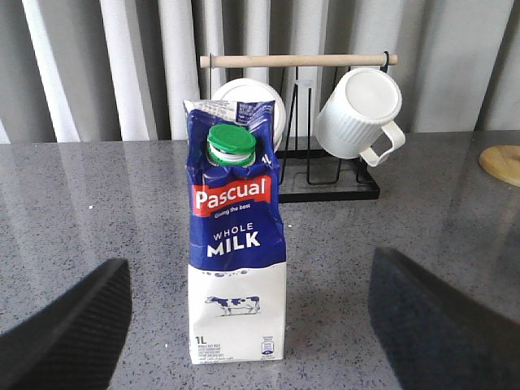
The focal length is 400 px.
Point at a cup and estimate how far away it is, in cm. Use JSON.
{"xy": [361, 107], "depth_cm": 44.6}
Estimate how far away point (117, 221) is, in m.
0.484
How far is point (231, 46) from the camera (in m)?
0.624
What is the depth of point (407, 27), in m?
0.637
